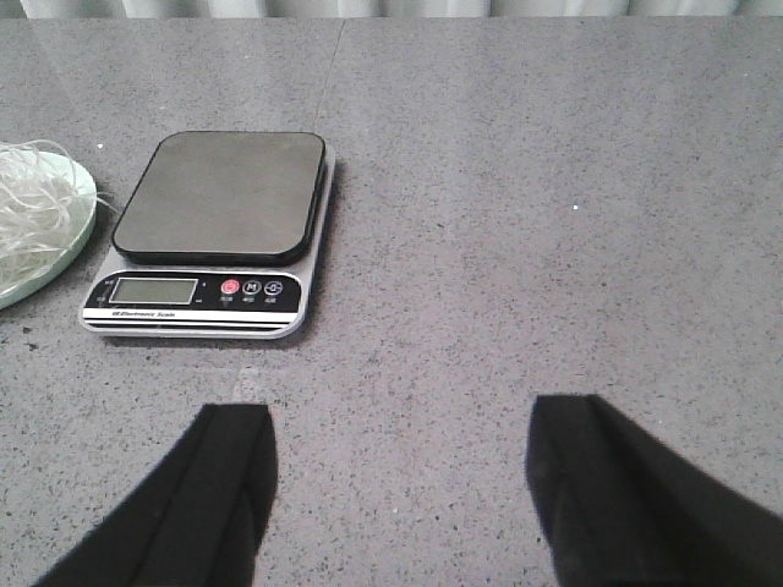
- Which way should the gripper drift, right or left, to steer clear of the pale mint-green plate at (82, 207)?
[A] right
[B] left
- A
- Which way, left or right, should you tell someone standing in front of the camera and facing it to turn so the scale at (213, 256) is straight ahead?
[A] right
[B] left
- A
